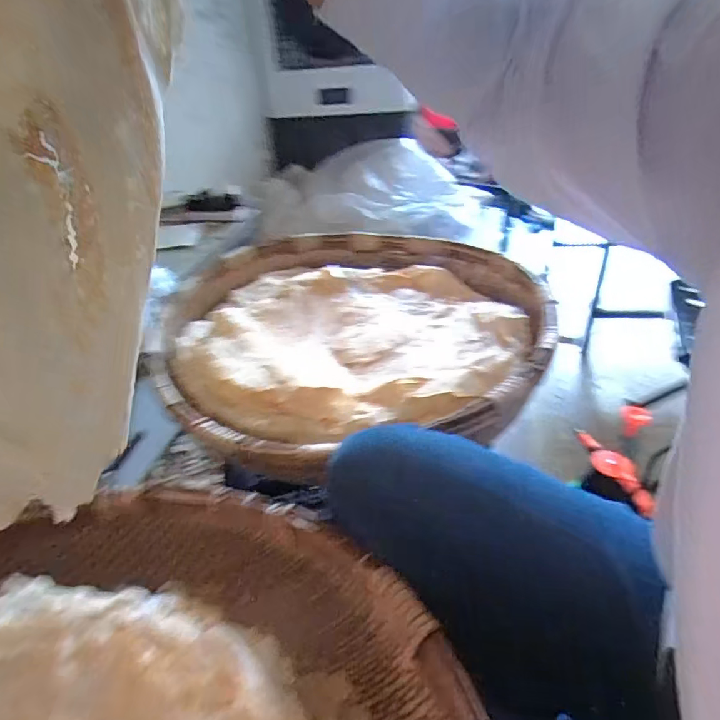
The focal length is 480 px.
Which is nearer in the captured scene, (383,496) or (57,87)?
(57,87)

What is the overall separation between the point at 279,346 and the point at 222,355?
0.343 ft

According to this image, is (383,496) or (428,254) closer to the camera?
(383,496)

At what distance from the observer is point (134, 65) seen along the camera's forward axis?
0.267 metres

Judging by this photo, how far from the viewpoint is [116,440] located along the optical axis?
387 millimetres

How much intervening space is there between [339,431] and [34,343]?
400 mm

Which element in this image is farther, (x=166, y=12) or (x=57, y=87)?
(x=166, y=12)

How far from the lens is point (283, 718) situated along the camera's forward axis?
404mm

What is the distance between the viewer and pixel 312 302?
956mm

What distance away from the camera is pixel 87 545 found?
560 mm

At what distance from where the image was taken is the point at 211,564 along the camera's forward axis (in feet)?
1.937

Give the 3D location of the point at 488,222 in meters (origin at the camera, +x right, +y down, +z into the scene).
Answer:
(0.488, -0.522, 1.831)

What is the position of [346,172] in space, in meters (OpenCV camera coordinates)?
(-0.054, -0.771, 1.974)

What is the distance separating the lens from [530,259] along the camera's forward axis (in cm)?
187.3

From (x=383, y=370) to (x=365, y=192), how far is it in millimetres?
1440

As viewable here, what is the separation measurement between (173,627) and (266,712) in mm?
118

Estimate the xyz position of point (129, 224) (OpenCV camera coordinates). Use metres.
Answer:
(-0.154, -0.091, 0.320)

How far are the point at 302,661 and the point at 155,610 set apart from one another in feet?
0.559

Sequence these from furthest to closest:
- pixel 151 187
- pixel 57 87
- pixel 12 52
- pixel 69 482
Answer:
pixel 69 482, pixel 151 187, pixel 57 87, pixel 12 52

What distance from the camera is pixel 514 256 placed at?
1.868 metres

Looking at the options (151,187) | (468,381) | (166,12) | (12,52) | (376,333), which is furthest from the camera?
(376,333)

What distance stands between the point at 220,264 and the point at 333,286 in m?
0.244

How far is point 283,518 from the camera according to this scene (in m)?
0.511
